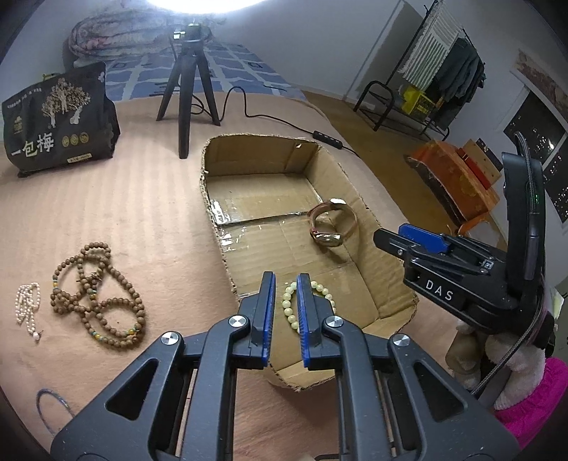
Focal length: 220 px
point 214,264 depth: 21 cm
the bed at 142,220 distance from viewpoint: 21 cm
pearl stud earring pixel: not in this picture
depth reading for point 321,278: 24 cm
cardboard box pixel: 369,284
